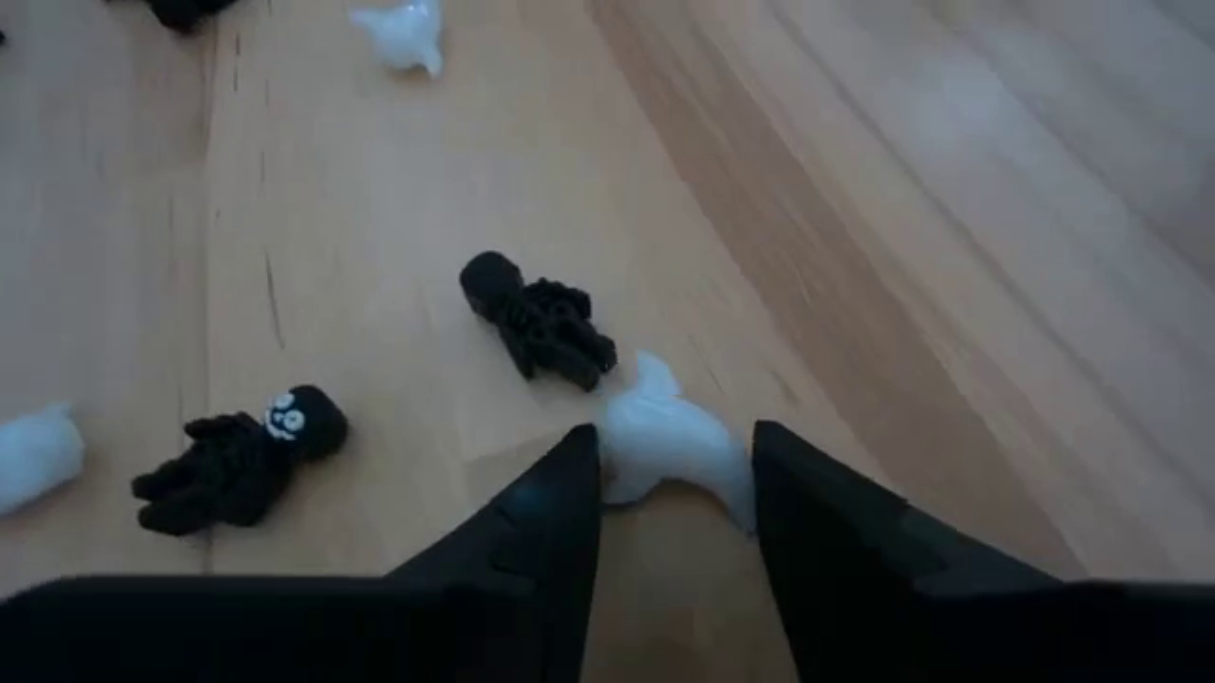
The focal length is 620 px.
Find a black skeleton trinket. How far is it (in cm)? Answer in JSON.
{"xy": [542, 319], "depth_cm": 11.7}
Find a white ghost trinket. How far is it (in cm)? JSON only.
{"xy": [665, 446], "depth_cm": 10.4}
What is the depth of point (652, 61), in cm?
16.6
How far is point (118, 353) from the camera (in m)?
0.129
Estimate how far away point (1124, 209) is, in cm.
13.3
